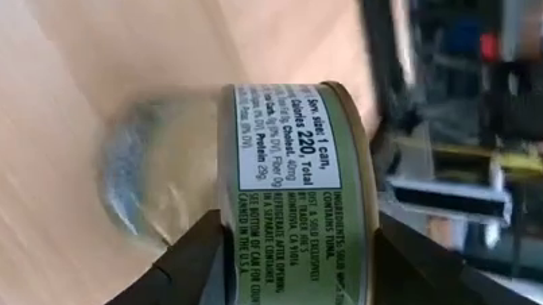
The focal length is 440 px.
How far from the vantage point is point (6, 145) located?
168 mm

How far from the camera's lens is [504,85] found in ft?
7.012

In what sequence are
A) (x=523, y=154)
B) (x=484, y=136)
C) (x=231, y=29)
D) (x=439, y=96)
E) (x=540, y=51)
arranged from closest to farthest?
(x=231, y=29) < (x=540, y=51) < (x=484, y=136) < (x=523, y=154) < (x=439, y=96)

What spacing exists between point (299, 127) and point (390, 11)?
1.907ft

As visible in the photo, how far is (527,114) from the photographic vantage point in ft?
7.014

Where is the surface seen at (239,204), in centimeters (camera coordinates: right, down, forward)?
(-0.7, 1.0, 8.9)

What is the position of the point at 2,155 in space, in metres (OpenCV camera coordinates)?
(-0.104, 0.001, 0.167)

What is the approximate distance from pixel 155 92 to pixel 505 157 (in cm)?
286.0

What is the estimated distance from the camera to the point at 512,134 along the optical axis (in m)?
2.268

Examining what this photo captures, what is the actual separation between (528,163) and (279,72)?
3003mm

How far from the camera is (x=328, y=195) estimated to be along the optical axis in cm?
9.1

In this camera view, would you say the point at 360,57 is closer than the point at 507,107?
Yes

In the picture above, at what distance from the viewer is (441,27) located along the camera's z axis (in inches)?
112.95

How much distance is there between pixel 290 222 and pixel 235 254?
0.042 feet

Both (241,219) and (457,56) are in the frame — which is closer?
(241,219)

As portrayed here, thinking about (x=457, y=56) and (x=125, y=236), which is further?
(x=457, y=56)

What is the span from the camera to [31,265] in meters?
0.180

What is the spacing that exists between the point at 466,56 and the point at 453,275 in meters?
3.106

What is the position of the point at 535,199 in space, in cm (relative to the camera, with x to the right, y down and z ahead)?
(241.1, 42.6, 404.9)

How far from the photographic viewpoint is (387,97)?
657 millimetres

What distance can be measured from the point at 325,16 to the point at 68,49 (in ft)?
1.152

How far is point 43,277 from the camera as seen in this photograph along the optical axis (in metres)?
0.185

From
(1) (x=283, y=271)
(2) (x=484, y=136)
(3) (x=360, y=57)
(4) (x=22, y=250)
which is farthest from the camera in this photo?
(2) (x=484, y=136)
